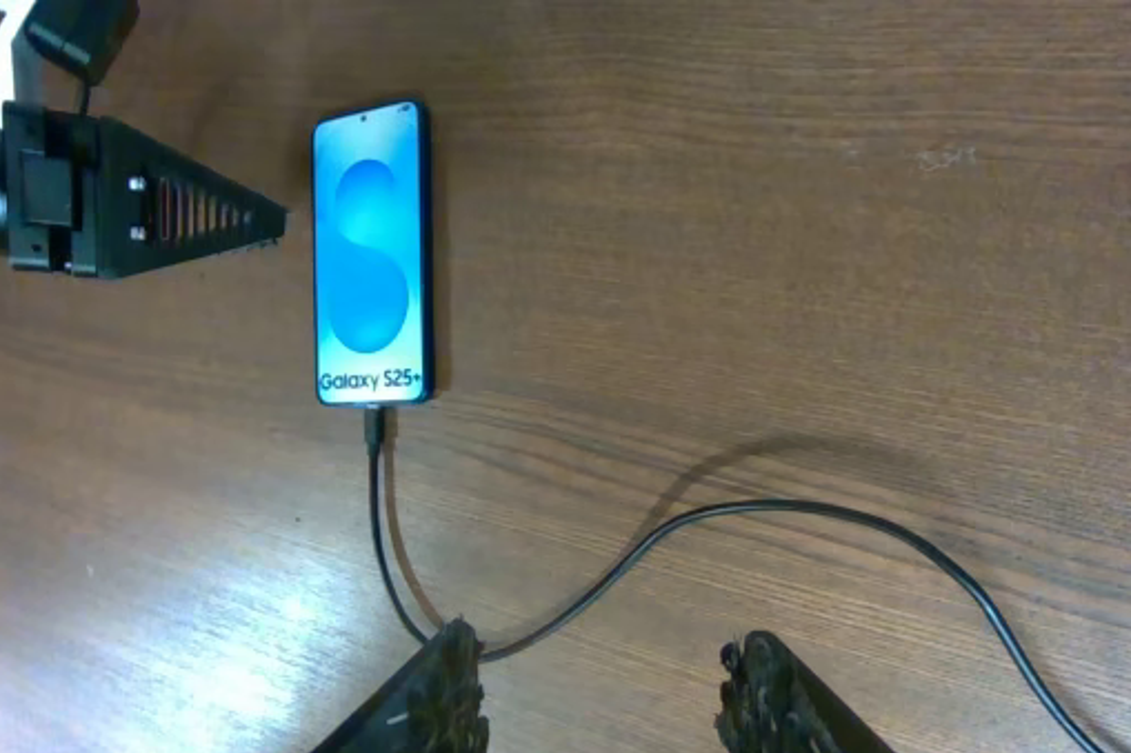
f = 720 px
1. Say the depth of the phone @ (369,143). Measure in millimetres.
It's 384 millimetres away.
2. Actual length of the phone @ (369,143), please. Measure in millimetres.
I make the phone @ (369,143) about 158 millimetres.
